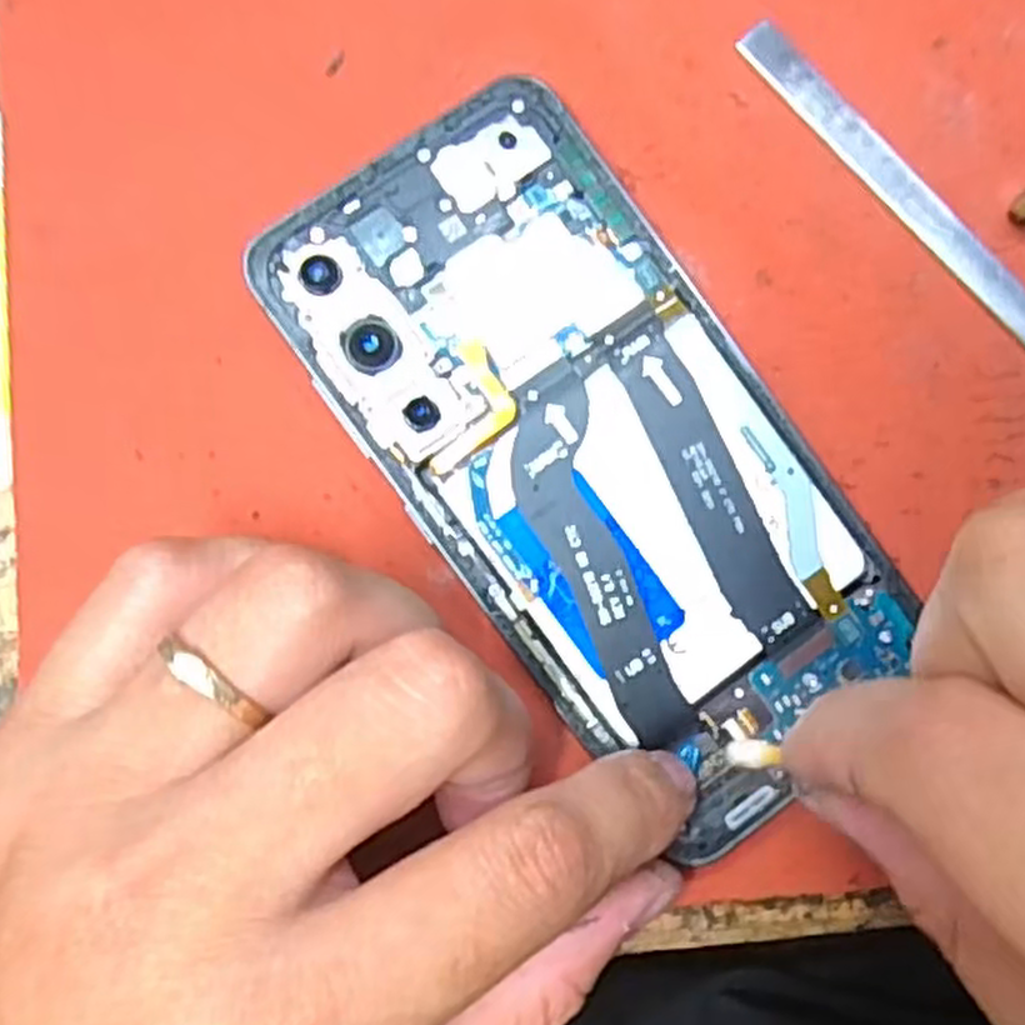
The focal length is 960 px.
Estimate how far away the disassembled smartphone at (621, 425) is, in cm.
18.7
